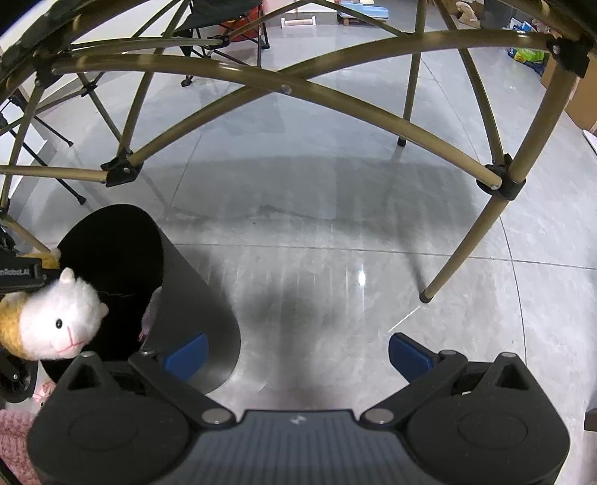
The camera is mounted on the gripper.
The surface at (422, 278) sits 488 mm from the camera.
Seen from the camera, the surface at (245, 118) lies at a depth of 736 mm.
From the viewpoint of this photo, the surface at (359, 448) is 45 mm away.
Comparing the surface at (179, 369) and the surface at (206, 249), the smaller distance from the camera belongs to the surface at (179, 369).
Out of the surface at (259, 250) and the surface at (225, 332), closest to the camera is the surface at (225, 332).
